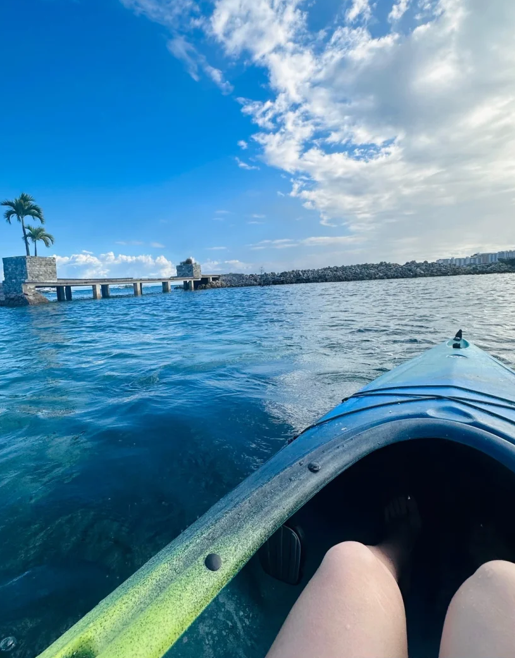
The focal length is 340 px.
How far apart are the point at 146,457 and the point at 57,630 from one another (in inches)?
69.9

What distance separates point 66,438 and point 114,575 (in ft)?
7.41

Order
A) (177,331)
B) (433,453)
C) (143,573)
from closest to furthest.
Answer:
(143,573) → (433,453) → (177,331)

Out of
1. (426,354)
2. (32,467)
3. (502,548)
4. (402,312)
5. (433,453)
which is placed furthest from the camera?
(402,312)

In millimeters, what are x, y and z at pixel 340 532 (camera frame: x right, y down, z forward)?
(527, 1290, 2310)

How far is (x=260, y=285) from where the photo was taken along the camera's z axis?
184 feet

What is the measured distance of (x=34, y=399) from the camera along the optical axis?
522cm

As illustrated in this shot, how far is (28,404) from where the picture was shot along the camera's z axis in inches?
197

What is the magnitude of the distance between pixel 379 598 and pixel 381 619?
0.08 meters

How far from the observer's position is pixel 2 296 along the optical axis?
31790 mm

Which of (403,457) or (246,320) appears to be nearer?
(403,457)

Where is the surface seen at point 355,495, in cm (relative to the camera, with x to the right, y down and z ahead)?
(67, 112, 244)

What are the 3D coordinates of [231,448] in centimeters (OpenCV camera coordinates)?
(-30, 127, 377)

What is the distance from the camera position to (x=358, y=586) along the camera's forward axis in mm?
1306

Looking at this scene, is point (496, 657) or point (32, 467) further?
point (32, 467)

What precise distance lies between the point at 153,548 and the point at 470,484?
209 cm

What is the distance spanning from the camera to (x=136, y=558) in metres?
2.26

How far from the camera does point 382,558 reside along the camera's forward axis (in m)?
1.75

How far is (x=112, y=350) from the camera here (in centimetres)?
894

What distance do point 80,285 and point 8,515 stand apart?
120 feet

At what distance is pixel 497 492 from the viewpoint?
209 centimetres

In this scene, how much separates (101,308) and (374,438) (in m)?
25.6
